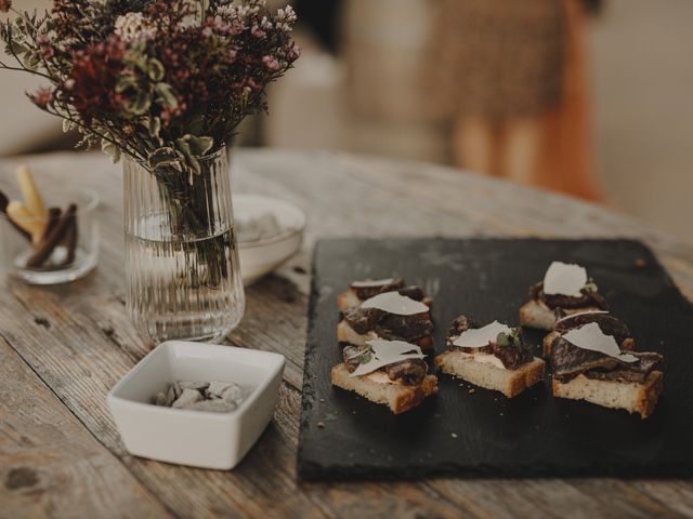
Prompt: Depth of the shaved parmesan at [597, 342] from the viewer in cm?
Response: Looks like 85.0 cm.

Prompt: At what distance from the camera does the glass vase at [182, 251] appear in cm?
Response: The depth is 88.9 cm.

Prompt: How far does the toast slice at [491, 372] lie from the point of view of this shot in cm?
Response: 86.4 cm, roughly.

